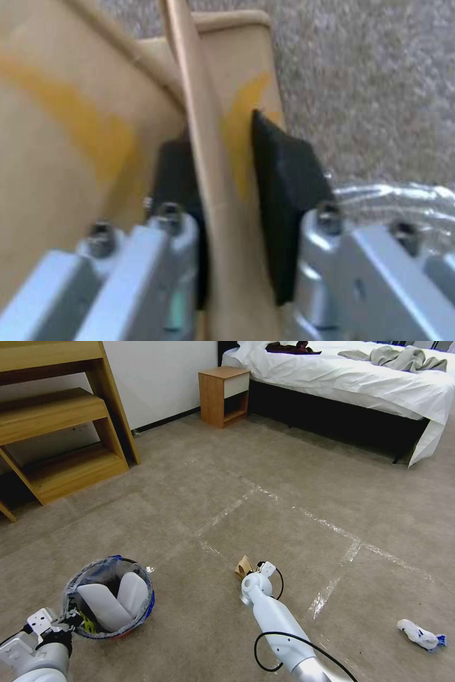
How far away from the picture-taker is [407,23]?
0.515 ft

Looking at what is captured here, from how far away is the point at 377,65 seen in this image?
0.159m

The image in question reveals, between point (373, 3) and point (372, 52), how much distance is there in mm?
17

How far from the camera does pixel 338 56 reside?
16.4 cm

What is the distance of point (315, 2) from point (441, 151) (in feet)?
0.244

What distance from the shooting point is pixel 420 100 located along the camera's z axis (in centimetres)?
15.5

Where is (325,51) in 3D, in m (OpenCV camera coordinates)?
(0.046, -0.043, 0.165)

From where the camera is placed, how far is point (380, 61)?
0.159 metres

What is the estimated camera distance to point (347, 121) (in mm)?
163

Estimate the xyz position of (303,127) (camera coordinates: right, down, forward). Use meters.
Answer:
(0.036, -0.016, 0.166)

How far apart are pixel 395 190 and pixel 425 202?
0.038 feet

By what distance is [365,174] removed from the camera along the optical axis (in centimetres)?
16.1

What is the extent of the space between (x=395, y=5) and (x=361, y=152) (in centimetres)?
5.2

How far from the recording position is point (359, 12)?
0.161 meters

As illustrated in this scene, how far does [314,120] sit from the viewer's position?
0.166m

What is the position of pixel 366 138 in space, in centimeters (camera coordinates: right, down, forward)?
(6.2, -1.1, 16.1)
